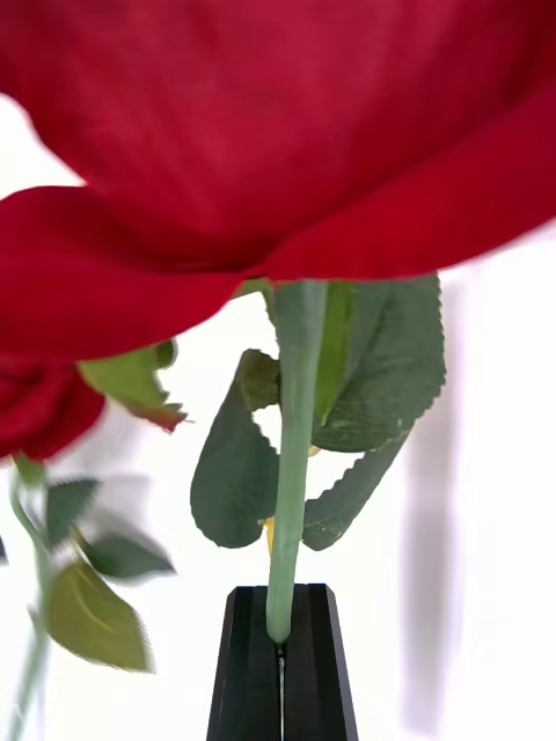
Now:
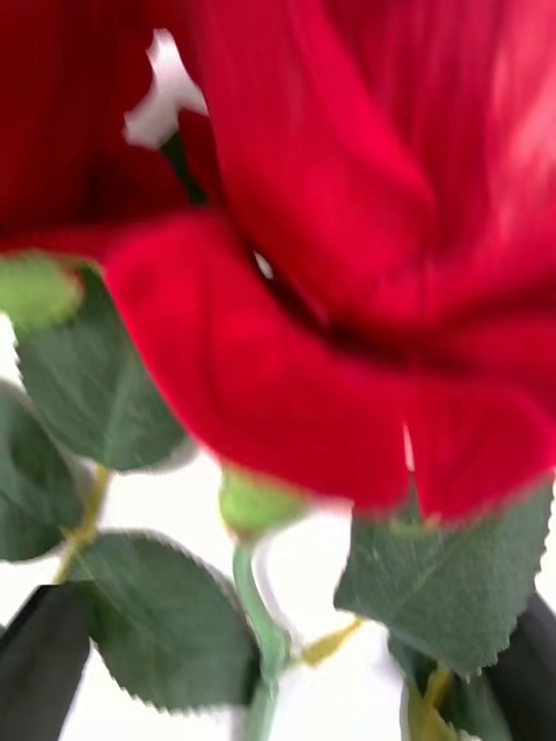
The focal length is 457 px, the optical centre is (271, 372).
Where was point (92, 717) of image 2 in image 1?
out of view
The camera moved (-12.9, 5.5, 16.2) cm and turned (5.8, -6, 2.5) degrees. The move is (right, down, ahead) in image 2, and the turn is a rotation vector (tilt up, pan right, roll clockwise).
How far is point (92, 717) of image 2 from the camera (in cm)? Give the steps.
Match in image 1: out of view, so can't triangulate
Depth ≈ 11.5 cm
